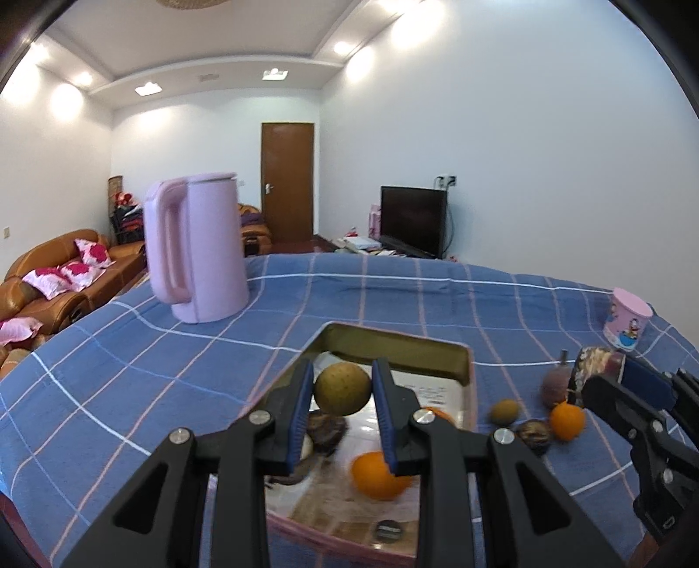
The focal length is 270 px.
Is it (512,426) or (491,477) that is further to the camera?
(512,426)

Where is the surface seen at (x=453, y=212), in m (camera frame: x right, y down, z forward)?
(0.735, -0.575, 1.598)

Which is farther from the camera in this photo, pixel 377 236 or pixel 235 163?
pixel 235 163

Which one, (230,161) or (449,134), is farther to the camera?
(230,161)

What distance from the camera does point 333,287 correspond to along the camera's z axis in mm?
428

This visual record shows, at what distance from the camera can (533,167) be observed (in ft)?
3.161

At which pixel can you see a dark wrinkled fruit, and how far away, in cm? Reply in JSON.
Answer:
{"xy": [326, 431], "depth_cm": 16.7}

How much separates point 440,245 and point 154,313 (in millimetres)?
1572

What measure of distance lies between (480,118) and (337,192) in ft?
8.079

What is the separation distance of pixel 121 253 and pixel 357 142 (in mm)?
3089

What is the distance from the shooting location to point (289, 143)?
12.217 feet

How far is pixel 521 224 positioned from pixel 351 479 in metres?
1.439

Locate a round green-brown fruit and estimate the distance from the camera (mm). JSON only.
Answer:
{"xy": [343, 389], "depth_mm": 111}

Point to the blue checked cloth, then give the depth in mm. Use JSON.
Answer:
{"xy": [393, 297], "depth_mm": 407}

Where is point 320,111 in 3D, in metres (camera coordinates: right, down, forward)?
(-0.355, -3.094, 3.624)

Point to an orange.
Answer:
(567,422)

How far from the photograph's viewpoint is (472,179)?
1377 millimetres

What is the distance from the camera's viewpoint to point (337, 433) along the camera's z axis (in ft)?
0.542

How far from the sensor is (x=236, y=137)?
132.42 inches

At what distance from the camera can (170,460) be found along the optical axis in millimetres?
53

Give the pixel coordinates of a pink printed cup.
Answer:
(627, 321)

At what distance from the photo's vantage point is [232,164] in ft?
11.481

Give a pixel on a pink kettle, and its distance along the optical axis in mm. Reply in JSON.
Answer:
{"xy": [197, 249], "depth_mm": 320}
